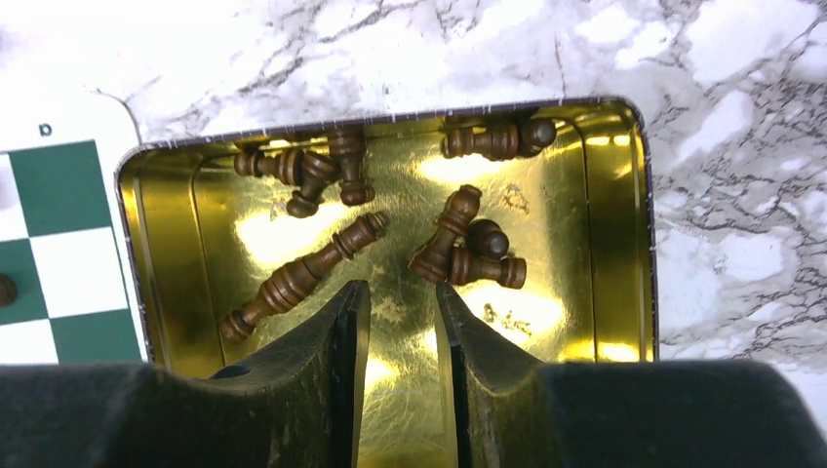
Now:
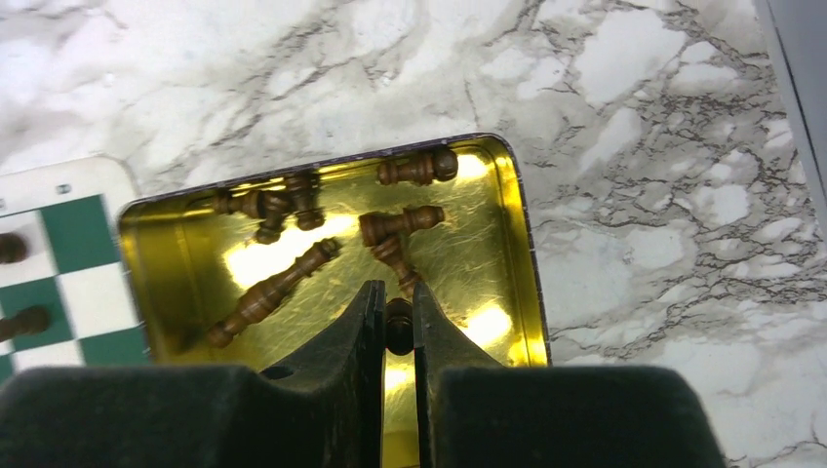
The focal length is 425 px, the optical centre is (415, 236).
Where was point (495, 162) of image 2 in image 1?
[586, 141]
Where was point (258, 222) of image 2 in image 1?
[292, 191]
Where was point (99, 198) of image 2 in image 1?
[90, 146]
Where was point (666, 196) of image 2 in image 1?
[771, 198]
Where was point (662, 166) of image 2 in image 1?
[771, 163]
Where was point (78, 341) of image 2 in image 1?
[52, 321]
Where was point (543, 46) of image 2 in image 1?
[651, 7]
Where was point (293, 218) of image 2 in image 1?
[334, 189]
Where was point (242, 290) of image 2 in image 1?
[264, 271]
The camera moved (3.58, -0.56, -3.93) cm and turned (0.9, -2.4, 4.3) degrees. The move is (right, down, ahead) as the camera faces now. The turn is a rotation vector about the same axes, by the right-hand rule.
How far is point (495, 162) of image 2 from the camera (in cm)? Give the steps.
In image 1: (586, 141)
Lens distortion: small
Without the rotation = (586, 141) rotated by (-0.9, 2.4, -4.3) degrees = (599, 133)
Disparity in x = 599 − 495 = 104 px
Pixels from centre = 599 − 415 = 184 px
Depth = (focal length × move right − pixels from centre × move ahead) / disparity = (425 × 3.58 − 184 × (-3.93)) / 104 = (1521.5 − (-723.12)) / 104 = 2244.62 / 104 = 21.6 cm
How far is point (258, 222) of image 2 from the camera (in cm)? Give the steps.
In image 1: (292, 191)
Lens distortion: small
Without the rotation = (292, 191) rotated by (-0.9, 2.4, -4.3) degrees = (308, 207)
Disparity in x = 308 − 258 = 50 px
Pixels from centre = 308 − 415 = -107 px
Depth = (focal length × move right − pixels from centre × move ahead) / disparity = (425 × 3.58 − (-107) × (-3.93)) / 50 = (1521.5 − 420.51) / 50 = 1100.99 / 50 = 22.0 cm
